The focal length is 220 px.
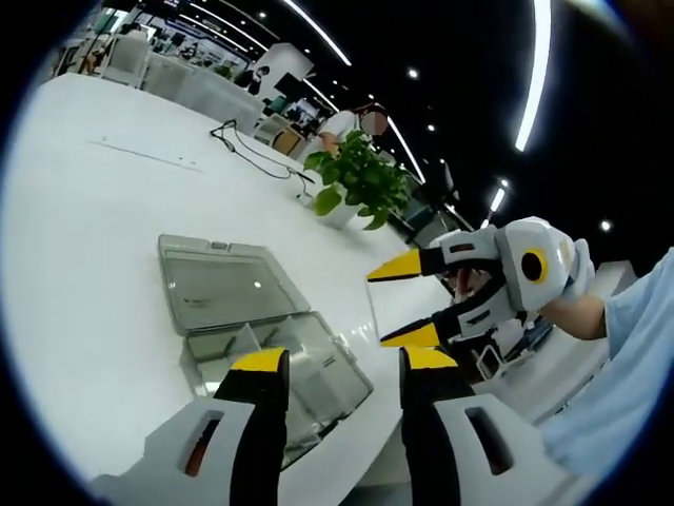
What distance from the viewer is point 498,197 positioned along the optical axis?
140.32 inches

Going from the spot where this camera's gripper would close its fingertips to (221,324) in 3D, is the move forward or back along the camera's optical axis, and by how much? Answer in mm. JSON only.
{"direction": "forward", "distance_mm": 36}

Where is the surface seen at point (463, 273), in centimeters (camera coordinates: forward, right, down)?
(20.6, 12.6, 2.2)

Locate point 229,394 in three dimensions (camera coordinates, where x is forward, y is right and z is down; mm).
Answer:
(63, -43, 54)

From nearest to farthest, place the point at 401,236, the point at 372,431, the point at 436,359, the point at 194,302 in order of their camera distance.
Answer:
the point at 436,359 < the point at 194,302 < the point at 372,431 < the point at 401,236

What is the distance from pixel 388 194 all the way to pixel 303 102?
5.061 meters

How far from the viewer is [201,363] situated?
0.146m

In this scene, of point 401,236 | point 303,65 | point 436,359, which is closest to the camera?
point 436,359

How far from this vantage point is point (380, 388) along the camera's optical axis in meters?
0.282

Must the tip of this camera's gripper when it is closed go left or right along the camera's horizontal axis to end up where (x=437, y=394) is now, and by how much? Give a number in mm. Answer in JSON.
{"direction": "right", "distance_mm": 31}

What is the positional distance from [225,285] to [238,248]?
0.221ft

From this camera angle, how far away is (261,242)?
36.2cm

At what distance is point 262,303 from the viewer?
22.6 centimetres

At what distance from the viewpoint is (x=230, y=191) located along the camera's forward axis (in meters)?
0.411

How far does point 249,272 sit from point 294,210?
0.373 m

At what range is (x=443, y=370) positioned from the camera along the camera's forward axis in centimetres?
7.8

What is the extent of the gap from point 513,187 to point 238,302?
180.89 inches

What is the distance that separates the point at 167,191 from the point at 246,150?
54.1cm

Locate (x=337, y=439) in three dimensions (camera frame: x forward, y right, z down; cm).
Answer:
(17.1, -0.5, 19.5)

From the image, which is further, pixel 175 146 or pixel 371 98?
pixel 371 98

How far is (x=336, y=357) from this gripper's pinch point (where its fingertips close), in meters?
0.128

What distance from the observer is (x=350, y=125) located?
4.774 feet

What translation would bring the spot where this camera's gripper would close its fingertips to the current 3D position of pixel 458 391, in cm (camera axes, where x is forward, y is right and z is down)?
(-5.3, 4.0, -0.6)

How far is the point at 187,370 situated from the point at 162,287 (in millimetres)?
89

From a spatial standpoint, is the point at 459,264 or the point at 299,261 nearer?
the point at 459,264

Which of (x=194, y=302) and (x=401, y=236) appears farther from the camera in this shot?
(x=401, y=236)

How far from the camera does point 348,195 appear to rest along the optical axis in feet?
2.082
